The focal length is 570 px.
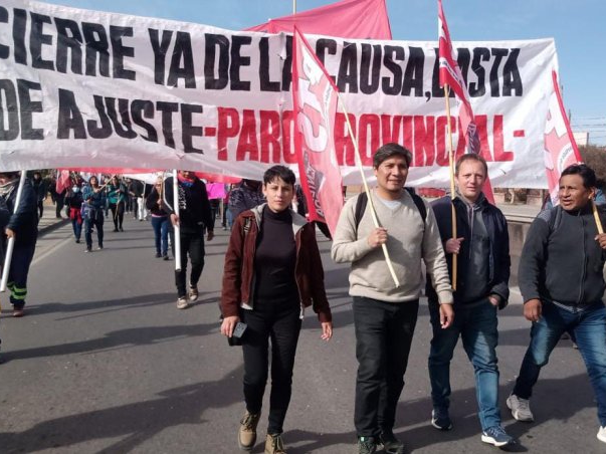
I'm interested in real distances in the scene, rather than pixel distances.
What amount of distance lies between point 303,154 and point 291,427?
1.88 metres

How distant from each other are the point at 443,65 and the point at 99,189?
11690 millimetres

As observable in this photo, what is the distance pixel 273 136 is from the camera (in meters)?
4.91

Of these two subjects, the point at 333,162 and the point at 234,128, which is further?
the point at 234,128

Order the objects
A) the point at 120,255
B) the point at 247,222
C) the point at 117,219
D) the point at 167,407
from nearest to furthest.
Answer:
the point at 247,222 → the point at 167,407 → the point at 120,255 → the point at 117,219

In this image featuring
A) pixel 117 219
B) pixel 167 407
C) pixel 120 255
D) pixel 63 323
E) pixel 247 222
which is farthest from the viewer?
pixel 117 219

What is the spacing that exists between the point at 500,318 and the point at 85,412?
4753mm

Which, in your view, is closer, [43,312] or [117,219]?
[43,312]

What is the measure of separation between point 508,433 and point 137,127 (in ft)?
11.7

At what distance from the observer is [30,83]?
14.3 feet

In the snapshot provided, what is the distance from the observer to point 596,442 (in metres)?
3.52

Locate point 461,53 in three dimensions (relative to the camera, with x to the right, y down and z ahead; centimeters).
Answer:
(151, -164, 536)

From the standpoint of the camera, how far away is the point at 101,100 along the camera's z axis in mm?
4547

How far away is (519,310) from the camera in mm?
7149

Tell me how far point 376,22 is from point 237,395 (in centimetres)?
422

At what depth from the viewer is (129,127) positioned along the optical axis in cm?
460

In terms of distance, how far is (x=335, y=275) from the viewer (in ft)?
32.8

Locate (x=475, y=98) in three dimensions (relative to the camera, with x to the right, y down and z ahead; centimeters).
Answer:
(165, -122, 537)

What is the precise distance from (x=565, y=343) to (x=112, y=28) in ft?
17.1

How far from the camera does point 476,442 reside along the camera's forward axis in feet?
11.5

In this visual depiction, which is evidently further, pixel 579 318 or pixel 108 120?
pixel 108 120

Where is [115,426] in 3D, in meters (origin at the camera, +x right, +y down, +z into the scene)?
(-1.24, 1.31, 3.72)

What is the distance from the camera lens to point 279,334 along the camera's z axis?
334 cm
